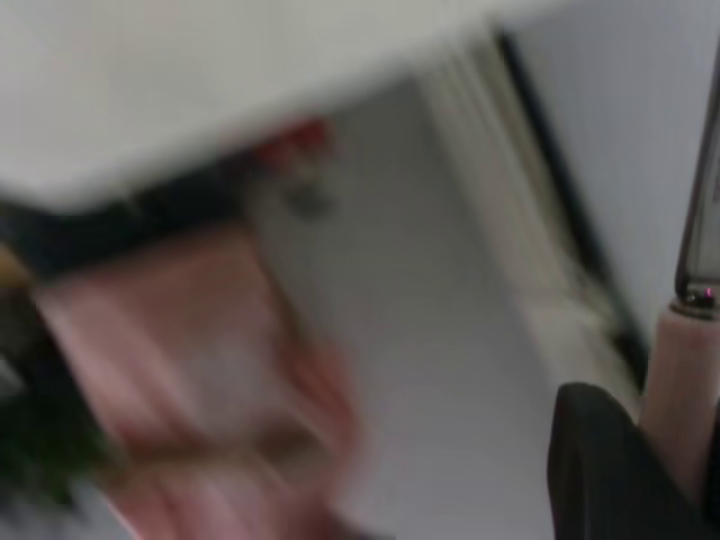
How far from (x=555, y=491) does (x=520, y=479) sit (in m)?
1.185

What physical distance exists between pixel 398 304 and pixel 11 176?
795mm

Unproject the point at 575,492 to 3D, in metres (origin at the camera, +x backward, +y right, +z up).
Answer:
(-0.112, 0.034, -0.035)

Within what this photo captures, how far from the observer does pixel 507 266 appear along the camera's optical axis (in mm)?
1169

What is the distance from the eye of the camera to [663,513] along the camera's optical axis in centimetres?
8.5

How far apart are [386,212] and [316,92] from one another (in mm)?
660

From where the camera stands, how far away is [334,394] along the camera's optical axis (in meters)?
1.110

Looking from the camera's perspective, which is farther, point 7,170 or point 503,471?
point 503,471

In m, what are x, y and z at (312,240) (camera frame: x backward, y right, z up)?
(-1.287, -0.104, 0.071)

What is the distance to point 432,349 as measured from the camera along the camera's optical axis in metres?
1.252

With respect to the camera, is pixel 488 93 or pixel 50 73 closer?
pixel 50 73

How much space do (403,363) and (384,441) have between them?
0.475 ft

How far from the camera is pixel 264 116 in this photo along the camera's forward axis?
0.619 m

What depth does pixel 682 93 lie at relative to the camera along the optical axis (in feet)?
2.105

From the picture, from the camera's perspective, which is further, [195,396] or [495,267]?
[495,267]

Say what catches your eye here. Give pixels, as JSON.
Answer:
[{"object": "pink spoon", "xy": [681, 381]}]

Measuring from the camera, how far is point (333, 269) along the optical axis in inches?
50.40

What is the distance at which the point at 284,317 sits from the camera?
1.071 m
